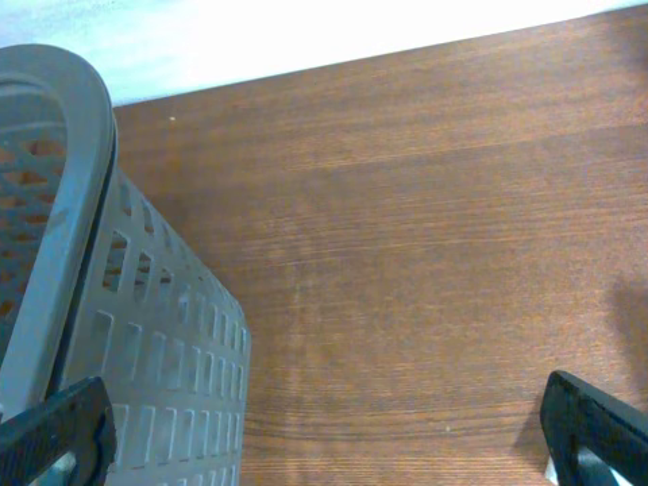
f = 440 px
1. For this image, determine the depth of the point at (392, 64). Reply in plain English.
Roughly 51.4 cm from the viewpoint.
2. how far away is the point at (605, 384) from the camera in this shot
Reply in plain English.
I'd estimate 33.8 cm.
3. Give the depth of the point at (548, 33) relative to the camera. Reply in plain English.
I'd estimate 47.8 cm.
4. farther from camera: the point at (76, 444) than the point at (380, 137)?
No
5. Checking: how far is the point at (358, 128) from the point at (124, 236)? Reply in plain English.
It's about 33.8 cm.
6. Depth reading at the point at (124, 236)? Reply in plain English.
I'd say 20.5 cm.
